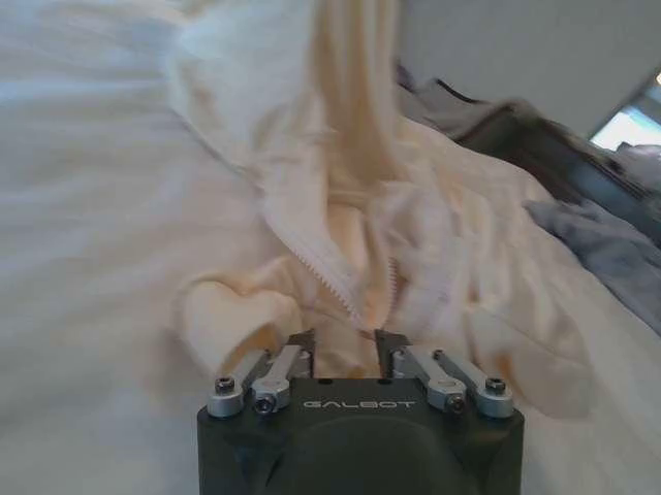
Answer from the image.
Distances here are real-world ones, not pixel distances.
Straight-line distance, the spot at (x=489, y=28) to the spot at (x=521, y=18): 261 millimetres.
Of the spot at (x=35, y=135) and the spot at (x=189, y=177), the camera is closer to the spot at (x=35, y=135).
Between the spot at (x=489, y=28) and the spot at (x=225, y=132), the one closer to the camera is the spot at (x=225, y=132).
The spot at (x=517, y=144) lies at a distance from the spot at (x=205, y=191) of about 3109 millimetres.
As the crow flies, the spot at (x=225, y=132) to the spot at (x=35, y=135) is 139 millimetres.
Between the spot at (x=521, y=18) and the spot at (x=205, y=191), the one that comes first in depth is the spot at (x=205, y=191).
